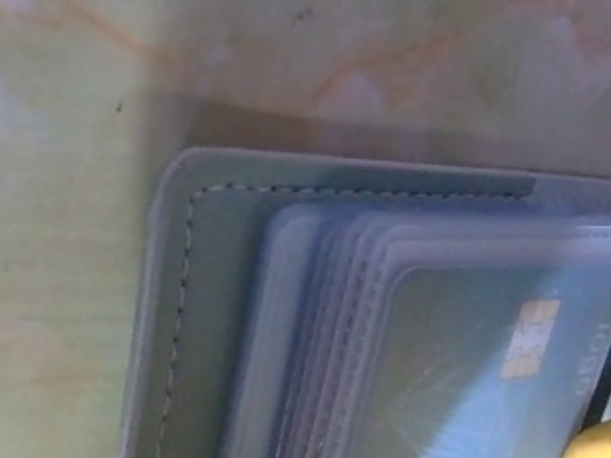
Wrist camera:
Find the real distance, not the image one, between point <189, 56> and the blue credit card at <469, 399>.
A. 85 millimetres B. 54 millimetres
B

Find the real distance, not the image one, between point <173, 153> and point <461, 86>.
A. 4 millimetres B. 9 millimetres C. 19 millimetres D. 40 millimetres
D

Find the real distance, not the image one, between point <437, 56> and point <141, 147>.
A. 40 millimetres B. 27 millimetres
A

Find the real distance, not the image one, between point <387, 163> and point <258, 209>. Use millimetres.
21 millimetres

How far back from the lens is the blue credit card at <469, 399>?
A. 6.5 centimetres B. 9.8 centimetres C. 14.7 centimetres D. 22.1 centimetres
B

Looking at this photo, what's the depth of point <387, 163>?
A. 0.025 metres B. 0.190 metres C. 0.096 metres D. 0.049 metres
C

